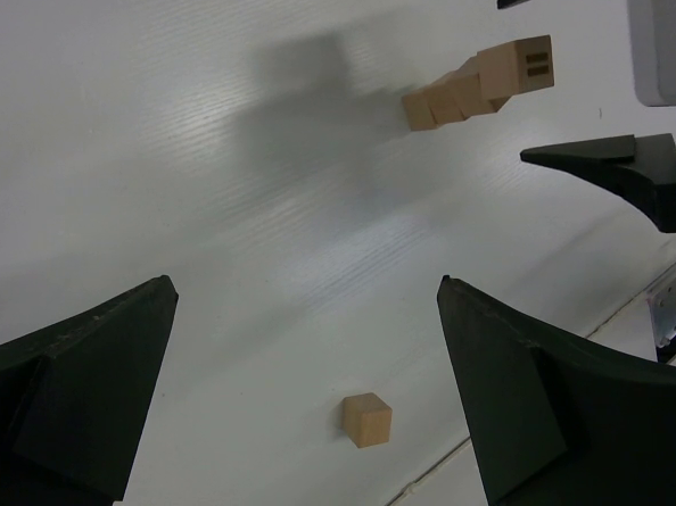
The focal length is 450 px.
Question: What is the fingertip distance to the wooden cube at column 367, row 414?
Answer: 24.2 centimeters in a straight line.

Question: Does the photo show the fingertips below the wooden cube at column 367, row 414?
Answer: No.

